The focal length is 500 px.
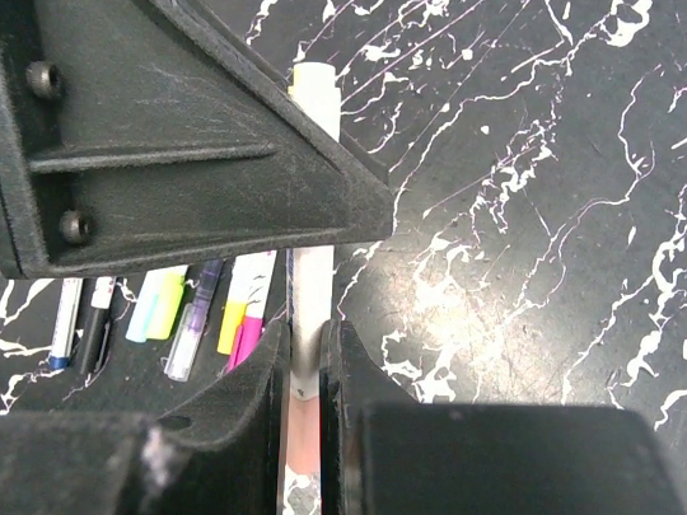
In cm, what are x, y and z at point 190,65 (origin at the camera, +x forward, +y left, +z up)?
(10.6, 3.2, 4.0)

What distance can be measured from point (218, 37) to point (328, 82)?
0.097 ft

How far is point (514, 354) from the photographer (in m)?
0.280

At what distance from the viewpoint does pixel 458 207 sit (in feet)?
0.964

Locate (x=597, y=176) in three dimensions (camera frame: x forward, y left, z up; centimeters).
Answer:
(29.0, -14.6, 4.7)

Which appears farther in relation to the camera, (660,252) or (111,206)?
(660,252)

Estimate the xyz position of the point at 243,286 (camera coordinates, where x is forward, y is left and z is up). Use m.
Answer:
(0.289, 0.058, -0.017)

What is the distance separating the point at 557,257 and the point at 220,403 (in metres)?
0.249

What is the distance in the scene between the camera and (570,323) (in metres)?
0.280

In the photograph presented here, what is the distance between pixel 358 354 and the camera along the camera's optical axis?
0.365 ft

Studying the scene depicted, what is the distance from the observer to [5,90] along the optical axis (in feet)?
0.293

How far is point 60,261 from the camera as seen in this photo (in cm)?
10.4

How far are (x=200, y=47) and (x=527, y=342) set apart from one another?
0.240 metres

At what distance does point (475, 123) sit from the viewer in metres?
0.300

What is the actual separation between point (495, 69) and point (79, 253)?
270mm

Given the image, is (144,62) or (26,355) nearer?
(144,62)

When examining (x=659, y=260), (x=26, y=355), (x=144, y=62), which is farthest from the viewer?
(x=26, y=355)

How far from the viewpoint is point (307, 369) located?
0.143 m

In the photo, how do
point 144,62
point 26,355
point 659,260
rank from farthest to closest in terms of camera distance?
point 26,355, point 659,260, point 144,62

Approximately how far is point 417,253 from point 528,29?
152mm

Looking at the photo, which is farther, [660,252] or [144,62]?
[660,252]

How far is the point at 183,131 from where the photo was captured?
110 millimetres

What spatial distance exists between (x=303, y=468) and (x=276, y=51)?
25.6 centimetres
